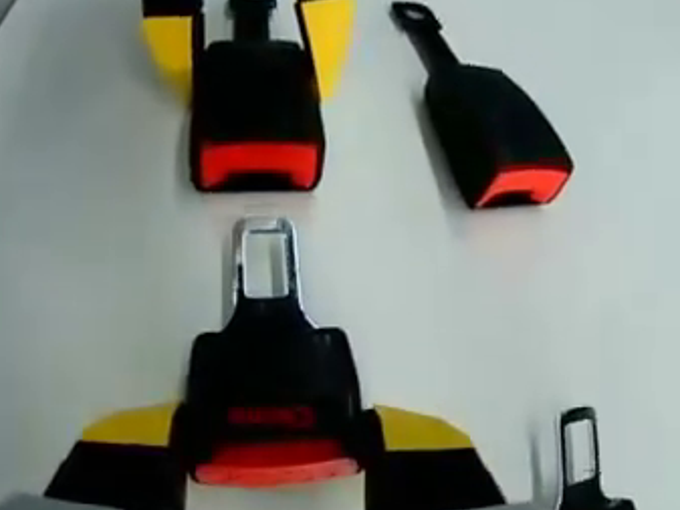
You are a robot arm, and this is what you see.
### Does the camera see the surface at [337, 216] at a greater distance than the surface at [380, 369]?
Yep

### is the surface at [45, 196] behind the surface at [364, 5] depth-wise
Nope

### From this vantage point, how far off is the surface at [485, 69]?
Around 194 mm

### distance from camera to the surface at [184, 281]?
Around 145 mm

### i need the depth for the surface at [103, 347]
Around 128 mm

